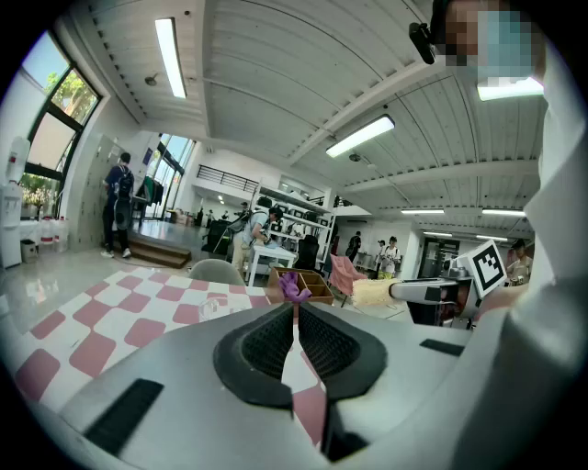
How far is the surface at (413, 282) from where the picture was taken?
[A] 0.17 m
[B] 0.29 m
[C] 0.10 m
[D] 0.51 m
-> [A]
distance camera the surface at (322, 108)
[A] 1.10 m
[B] 2.21 m
[C] 1.56 m
[D] 0.78 m
-> [C]
Does the surface at (391, 144) lie beyond 3.3 m of the camera?
[A] No
[B] Yes
-> [A]
Report the point-to-point distance between the surface at (391, 144) and the surface at (392, 159).
[A] 0.41 m
[B] 0.82 m
-> [A]
